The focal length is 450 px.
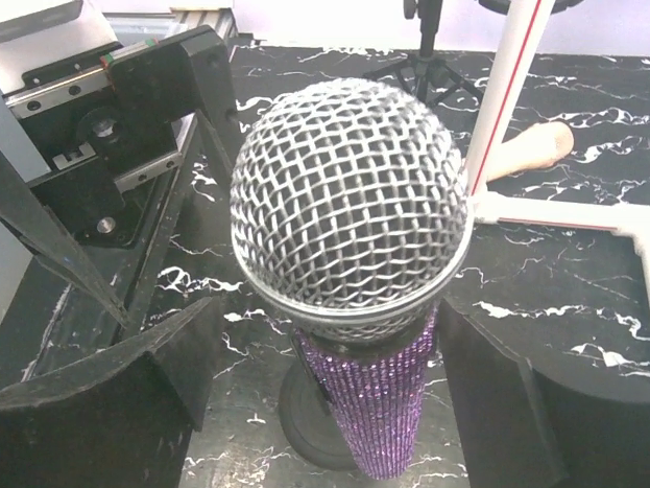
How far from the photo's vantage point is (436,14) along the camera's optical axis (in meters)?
0.44

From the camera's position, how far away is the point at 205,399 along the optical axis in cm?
13.0

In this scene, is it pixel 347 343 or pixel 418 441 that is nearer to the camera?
pixel 347 343

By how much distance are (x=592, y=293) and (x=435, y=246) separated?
430 millimetres

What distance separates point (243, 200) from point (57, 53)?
196 millimetres

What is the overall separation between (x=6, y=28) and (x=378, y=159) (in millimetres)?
195

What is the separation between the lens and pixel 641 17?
0.60 meters

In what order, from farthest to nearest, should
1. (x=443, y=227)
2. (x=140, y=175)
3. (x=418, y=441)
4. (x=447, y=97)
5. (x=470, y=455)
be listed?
(x=447, y=97) > (x=418, y=441) > (x=140, y=175) > (x=470, y=455) > (x=443, y=227)

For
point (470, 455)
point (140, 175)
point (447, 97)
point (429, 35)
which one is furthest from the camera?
point (447, 97)

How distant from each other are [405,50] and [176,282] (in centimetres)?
44.0

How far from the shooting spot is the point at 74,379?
80mm

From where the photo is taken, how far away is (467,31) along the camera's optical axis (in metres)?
0.66

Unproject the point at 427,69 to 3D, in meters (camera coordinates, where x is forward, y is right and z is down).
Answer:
(0.481, 0.110, -0.186)

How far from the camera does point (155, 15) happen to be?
2.342 feet

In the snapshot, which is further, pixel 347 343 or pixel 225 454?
pixel 225 454

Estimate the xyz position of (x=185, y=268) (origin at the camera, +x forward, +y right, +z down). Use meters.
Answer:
(0.481, -0.147, 0.025)

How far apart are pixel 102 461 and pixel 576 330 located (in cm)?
44.1

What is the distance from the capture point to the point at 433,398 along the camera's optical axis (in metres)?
0.40

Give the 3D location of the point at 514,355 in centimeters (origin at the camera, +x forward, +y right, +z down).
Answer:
(9.0, 3.8, 2.3)

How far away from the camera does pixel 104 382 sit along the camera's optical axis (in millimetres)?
78

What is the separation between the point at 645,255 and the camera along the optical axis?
430mm

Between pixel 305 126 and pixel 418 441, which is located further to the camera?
pixel 418 441

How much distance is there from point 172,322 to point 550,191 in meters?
0.48
